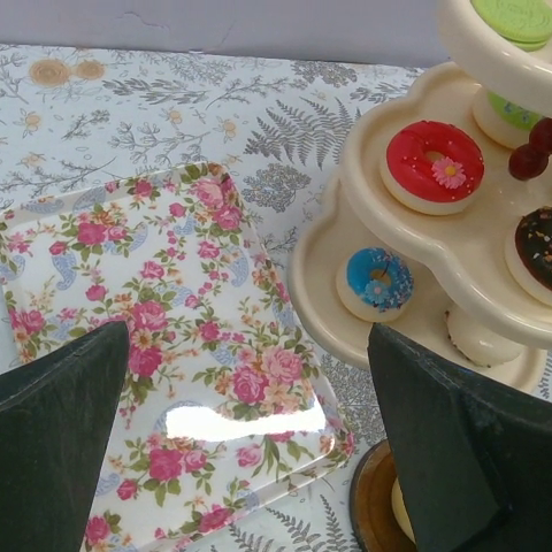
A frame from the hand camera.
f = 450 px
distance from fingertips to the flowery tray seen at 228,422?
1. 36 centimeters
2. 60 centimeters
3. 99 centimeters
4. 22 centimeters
4
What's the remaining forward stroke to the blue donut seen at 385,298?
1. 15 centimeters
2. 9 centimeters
1
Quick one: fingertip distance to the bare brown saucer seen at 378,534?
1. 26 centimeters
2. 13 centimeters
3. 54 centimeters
1
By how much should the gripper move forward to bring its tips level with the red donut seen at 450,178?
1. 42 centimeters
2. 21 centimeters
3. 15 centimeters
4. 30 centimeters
3
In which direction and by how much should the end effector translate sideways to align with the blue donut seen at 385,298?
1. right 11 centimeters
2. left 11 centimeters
1
